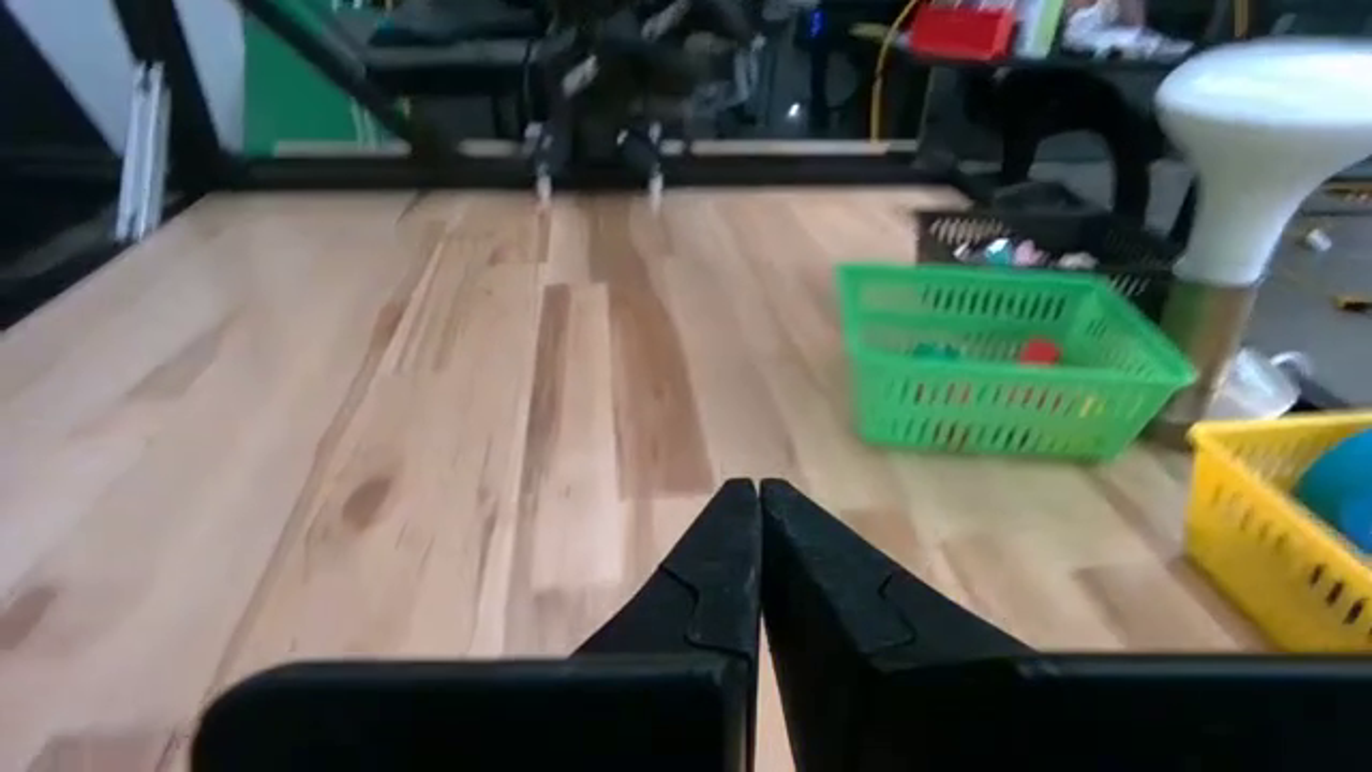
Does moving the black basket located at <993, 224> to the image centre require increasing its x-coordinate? no
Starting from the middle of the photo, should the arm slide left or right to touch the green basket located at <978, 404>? right
